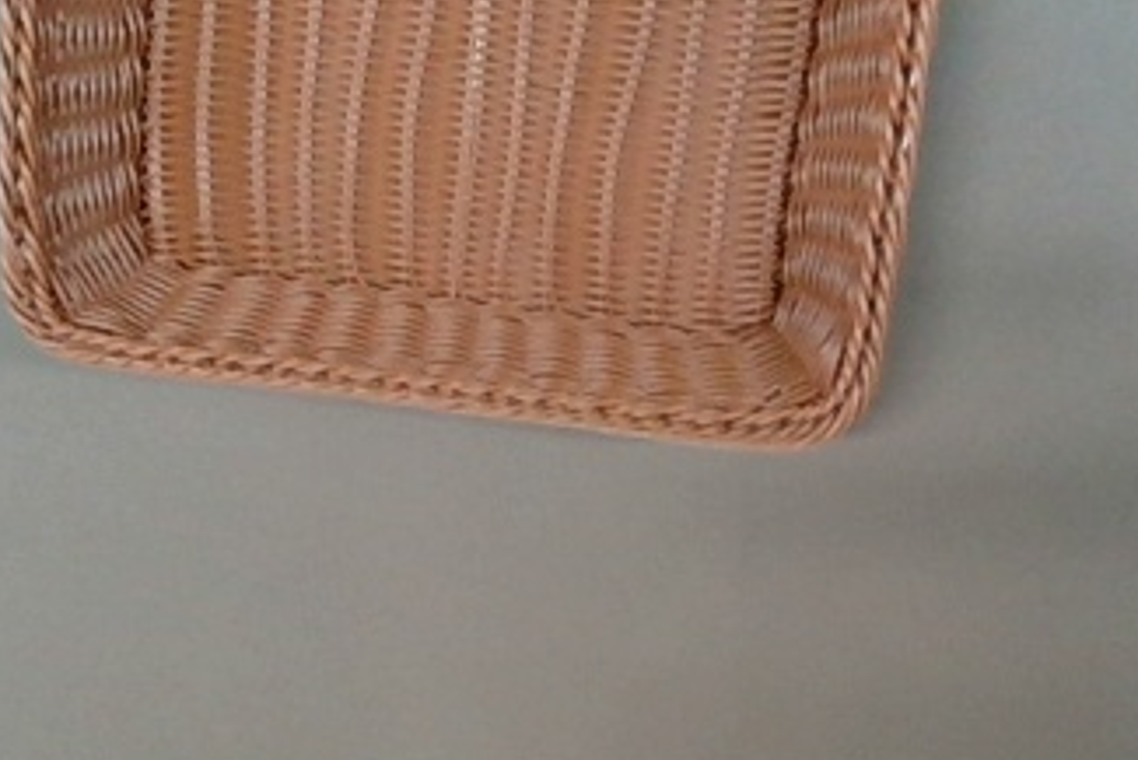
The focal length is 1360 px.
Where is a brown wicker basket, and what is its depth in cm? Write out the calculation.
Location: (456, 71)
Edges: (6, 13), (916, 127)
Size in pixels = sqrt((916 - 6)^2 + (127 - 13)^2) = 917 px
True size: about 34.3 cm
Depth = focal length * true size / size in pixels = 1360 * 34.3 / 917 = 50.9 cm
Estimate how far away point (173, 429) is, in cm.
59.8
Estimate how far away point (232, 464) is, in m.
0.601
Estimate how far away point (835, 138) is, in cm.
54.5
